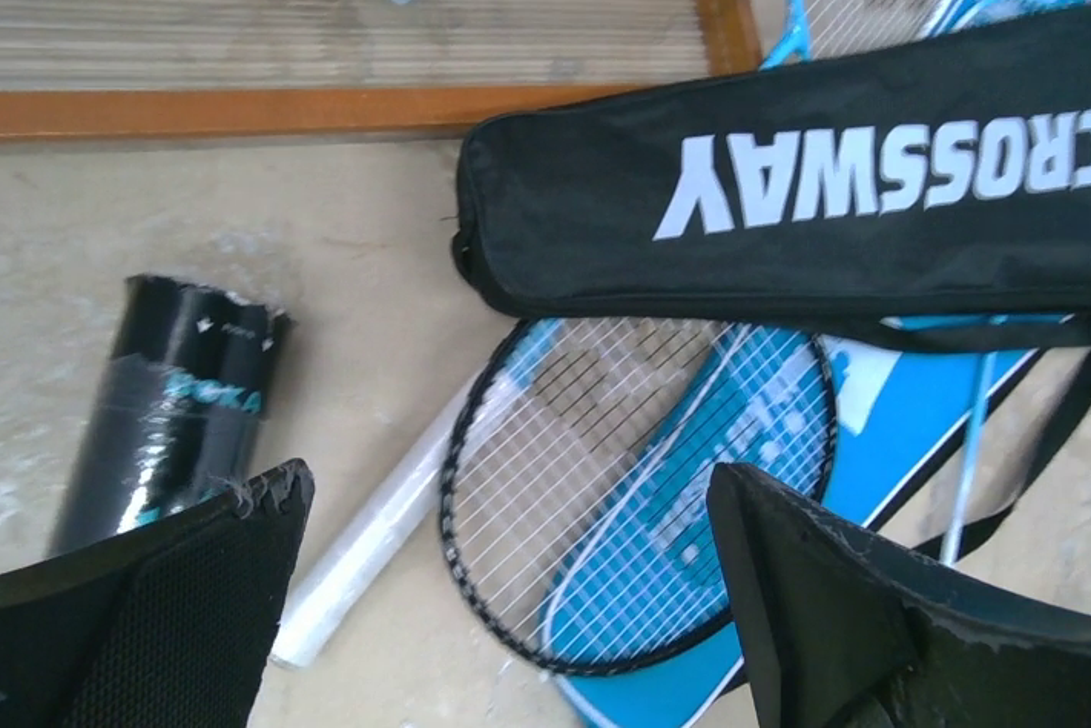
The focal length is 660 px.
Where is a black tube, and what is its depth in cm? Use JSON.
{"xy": [168, 447], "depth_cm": 24.6}
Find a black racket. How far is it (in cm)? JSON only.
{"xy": [614, 401], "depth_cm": 33.7}
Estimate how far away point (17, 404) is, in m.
0.288
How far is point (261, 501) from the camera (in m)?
0.121
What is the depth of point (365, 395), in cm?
33.1
